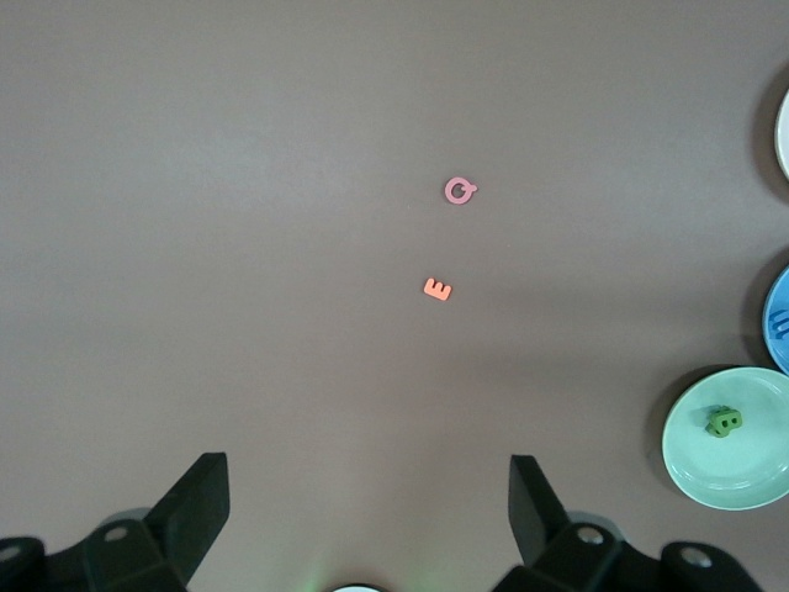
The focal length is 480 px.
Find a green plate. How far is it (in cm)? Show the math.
Position in the image: (737, 471)
Opposite edges: (725, 370), (725, 508)
Size in the image = 508 - 370 = 138 px
True size ~ 19.0 cm
Depth = focal length * true size / size in the image = 480 * 19.0 / 138 = 66.1 cm
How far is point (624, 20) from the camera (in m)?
0.562
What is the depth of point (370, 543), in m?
0.689
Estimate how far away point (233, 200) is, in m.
0.615
